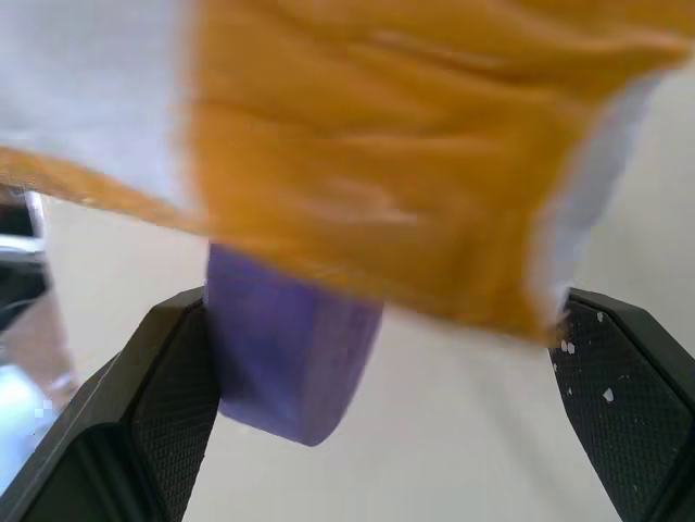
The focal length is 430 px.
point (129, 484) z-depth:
6.1 cm
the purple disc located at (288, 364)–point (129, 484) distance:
3.0 cm
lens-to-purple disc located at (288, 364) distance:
7.9 cm
